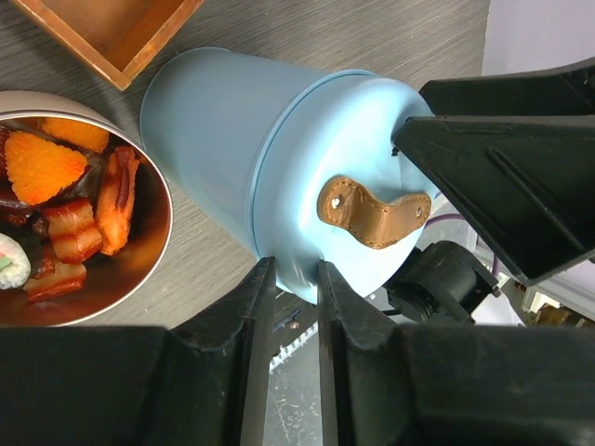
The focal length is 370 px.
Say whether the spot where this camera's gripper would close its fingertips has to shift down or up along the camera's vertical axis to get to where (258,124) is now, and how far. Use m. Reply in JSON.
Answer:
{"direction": "up", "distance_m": 0.059}

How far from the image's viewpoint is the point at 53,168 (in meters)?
0.179

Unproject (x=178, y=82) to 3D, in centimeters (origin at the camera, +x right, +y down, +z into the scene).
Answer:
(-6.9, -8.3, 21.0)

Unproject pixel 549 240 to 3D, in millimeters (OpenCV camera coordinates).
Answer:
(98, 6, 140)

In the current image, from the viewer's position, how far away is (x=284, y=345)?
45.3 cm

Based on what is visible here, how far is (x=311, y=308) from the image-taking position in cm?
45.1

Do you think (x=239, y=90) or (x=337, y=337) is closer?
(x=337, y=337)

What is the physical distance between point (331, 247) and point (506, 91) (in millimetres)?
133

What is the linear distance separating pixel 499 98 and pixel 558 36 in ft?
1.201

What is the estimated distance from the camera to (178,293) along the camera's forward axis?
321mm

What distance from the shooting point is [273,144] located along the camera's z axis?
0.144m

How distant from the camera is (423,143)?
0.148 m

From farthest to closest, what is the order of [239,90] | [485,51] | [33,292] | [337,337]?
[485,51], [33,292], [239,90], [337,337]

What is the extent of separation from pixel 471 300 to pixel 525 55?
35.6 centimetres

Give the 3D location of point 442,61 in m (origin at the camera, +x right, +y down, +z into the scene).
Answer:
(0.164, -0.186, 0.413)

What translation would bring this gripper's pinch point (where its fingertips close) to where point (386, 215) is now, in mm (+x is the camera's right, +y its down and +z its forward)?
(39, -21, 1)

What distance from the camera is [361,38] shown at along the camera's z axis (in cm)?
32.5

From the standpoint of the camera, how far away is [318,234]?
5.78 inches

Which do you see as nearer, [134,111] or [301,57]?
[134,111]

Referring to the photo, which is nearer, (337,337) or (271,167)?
(337,337)

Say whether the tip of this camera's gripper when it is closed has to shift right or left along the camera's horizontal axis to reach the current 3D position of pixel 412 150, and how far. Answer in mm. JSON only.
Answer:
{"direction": "right", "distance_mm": 50}

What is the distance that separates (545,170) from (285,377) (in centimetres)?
43.4

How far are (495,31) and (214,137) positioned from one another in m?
0.502

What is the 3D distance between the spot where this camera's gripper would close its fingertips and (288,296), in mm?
279

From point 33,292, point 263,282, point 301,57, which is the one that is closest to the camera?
point 263,282

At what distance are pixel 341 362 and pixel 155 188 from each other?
0.602ft

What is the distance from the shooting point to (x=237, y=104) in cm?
16.6
